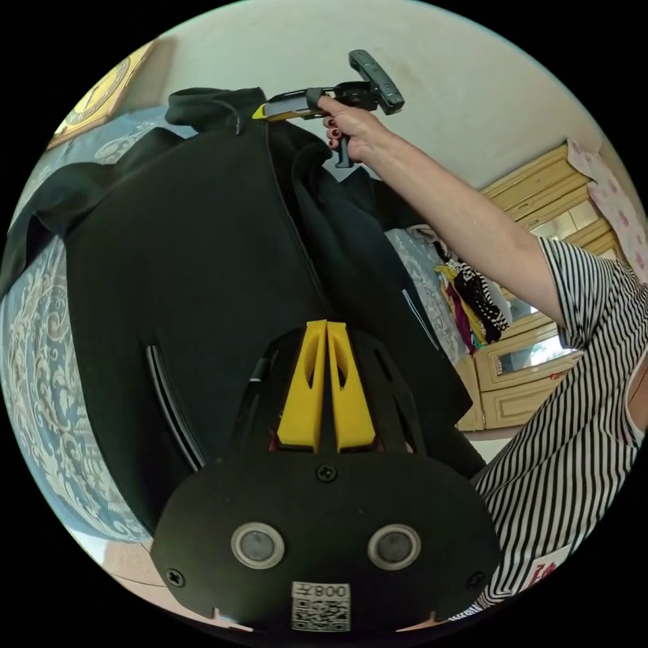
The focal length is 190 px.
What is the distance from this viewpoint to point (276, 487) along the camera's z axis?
42mm

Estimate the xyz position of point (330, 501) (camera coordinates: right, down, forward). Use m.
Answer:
(0.001, 0.047, 0.040)

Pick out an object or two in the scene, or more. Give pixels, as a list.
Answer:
- blue patterned bed [34,364]

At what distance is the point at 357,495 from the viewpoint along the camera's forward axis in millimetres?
41

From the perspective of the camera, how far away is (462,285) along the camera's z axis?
2.225 feet

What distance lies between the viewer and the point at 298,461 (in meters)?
0.049

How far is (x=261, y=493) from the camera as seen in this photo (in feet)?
0.133

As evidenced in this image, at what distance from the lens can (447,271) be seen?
74.5 cm

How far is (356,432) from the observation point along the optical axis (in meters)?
0.064

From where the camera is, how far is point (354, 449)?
6.1 cm
